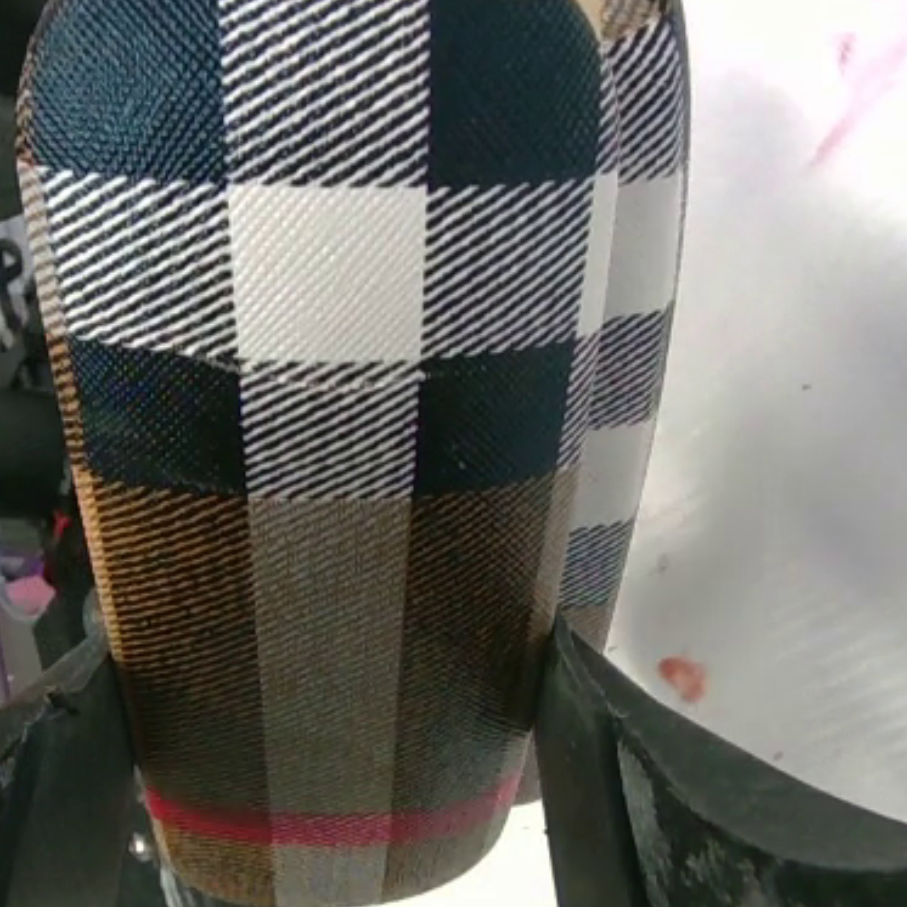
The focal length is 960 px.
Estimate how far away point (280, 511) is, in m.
0.10
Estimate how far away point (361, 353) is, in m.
0.09
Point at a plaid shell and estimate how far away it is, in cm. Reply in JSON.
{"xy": [317, 161], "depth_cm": 8.3}
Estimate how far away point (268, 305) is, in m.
0.09
